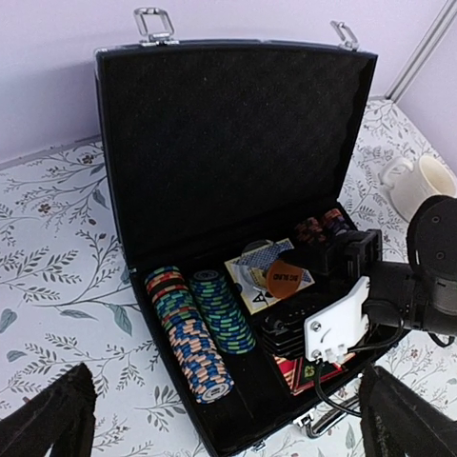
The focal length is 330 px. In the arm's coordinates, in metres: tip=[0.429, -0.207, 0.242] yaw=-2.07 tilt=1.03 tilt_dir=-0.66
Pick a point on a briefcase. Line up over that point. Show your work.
Briefcase: pixel (230, 133)
Going straight down, the gripper lands at: (167, 399)
Error right in the image ≈ 0.026 m
Error up in the image ≈ 0.217 m
Image right, in the arm's axes = (cos(yaw), sin(yaw)) = (cos(-2.07), sin(-2.07)) = (-0.479, -0.878)
Image up, in the arm's axes = (-sin(yaw), cos(yaw)) = (0.878, -0.479)
Move = error right * image right + error up * image up = 0.026 * (-0.479, -0.878) + 0.217 * (0.878, -0.479) = (0.178, -0.127) m
New position = tip + move = (0.429, -0.207) + (0.178, -0.127) = (0.607, -0.334) m
Length of the move = sqrt(0.178^2 + (-0.127)^2) = 0.219 m
Lined up to begin with (within 0.02 m)? 0.219 >= 0.02, so no
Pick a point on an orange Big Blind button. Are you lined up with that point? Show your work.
Orange Big Blind button: pixel (283, 276)
Going straight down, the gripper lands at: (167, 399)
Error right in the image ≈ 0.114 m
Error up in the image ≈ 0.132 m
Image right, in the arm's axes = (cos(yaw), sin(yaw)) = (cos(-2.07), sin(-2.07)) = (-0.479, -0.878)
Image up, in the arm's axes = (-sin(yaw), cos(yaw)) = (0.878, -0.479)
Move = error right * image right + error up * image up = 0.114 * (-0.479, -0.878) + 0.132 * (0.878, -0.479) = (0.061, -0.163) m
New position = tip + move = (0.429, -0.207) + (0.061, -0.163) = (0.490, -0.370) m
Length of the move = sqrt(0.061^2 + (-0.163)^2) = 0.174 m
Lined up (within 0.02 m)? 0.174 >= 0.02, so no
